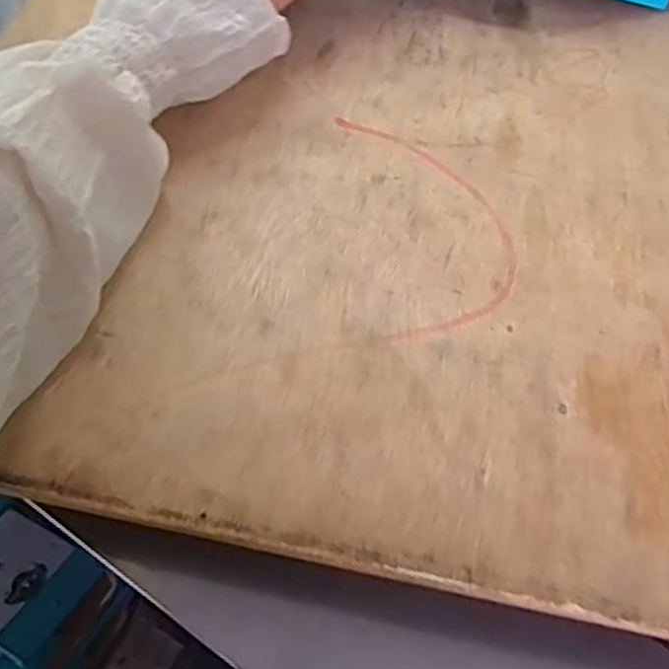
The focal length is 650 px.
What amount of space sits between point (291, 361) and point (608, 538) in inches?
5.78

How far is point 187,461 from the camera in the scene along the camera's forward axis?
0.28 metres

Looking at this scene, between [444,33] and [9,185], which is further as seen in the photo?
[444,33]

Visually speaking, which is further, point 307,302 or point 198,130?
point 198,130

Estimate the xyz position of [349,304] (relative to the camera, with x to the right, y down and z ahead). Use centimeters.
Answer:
(0.7, -1.6, 31.9)

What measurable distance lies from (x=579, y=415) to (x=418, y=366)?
0.231ft

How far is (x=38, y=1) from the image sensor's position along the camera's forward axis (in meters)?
0.48

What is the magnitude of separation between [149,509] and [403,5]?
0.37 meters

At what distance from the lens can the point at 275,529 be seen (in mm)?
265

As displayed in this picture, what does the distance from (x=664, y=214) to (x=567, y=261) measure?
6.2 centimetres

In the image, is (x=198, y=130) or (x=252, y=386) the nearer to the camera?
(x=252, y=386)

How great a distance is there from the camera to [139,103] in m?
0.31

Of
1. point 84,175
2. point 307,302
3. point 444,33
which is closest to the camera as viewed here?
point 84,175

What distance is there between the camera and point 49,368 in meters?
0.30

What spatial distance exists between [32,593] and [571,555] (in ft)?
1.55

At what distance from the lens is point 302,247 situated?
341mm

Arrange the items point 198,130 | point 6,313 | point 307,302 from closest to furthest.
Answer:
point 6,313
point 307,302
point 198,130

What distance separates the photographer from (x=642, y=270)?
1.065ft

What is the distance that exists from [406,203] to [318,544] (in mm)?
184

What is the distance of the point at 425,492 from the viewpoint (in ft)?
0.89

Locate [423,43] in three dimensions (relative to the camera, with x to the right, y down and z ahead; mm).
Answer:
(59, -193, 421)

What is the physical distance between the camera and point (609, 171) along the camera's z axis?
35.8cm

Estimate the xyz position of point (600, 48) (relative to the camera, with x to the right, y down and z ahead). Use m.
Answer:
(0.170, -0.184, 0.413)
